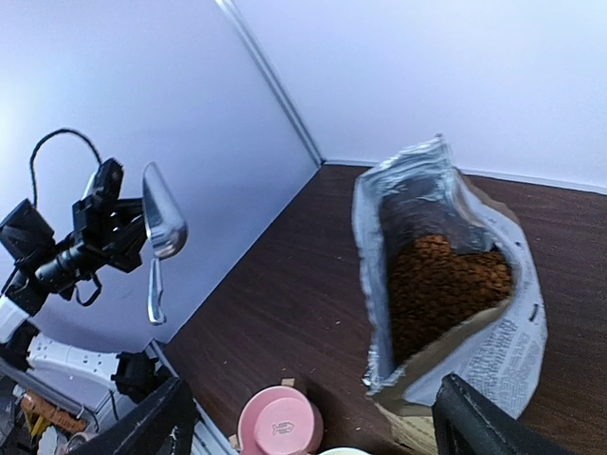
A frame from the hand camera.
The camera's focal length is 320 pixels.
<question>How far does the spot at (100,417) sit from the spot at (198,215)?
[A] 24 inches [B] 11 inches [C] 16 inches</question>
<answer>A</answer>
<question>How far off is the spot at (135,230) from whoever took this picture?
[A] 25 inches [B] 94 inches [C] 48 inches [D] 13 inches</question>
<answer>D</answer>
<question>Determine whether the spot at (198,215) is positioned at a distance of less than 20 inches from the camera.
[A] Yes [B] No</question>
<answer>B</answer>
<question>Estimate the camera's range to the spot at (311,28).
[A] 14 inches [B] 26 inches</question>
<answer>B</answer>
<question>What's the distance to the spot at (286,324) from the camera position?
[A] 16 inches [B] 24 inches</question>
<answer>B</answer>
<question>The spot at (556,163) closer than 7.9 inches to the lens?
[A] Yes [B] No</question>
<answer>B</answer>
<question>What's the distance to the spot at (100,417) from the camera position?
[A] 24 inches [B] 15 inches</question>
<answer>A</answer>
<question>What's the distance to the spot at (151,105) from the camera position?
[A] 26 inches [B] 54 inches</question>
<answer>A</answer>
